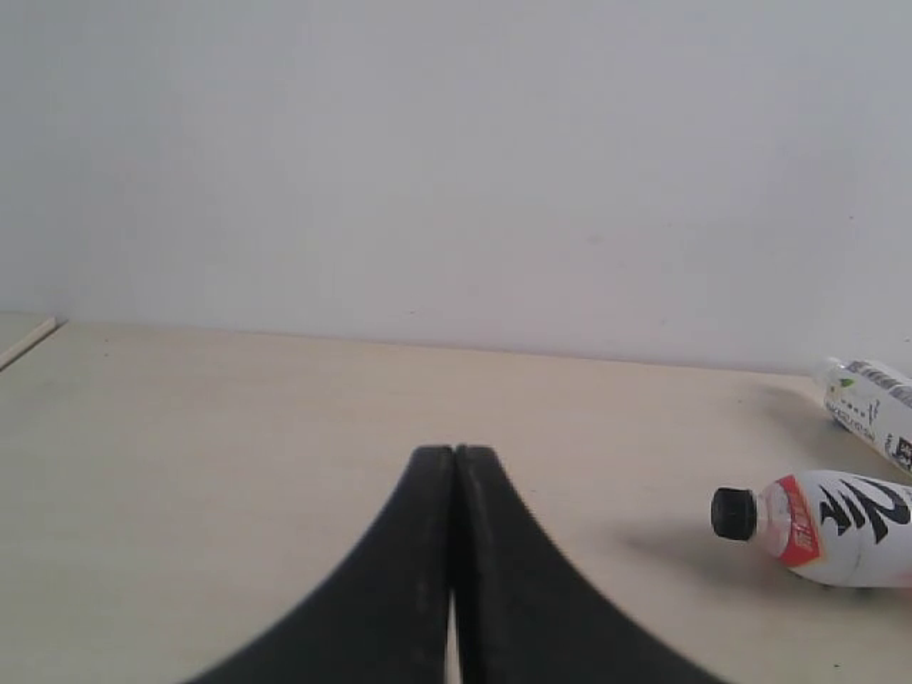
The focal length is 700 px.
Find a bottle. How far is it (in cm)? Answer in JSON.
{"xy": [837, 527], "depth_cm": 39.2}
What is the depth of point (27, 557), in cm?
41.7
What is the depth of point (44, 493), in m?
0.471
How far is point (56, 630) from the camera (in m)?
0.370
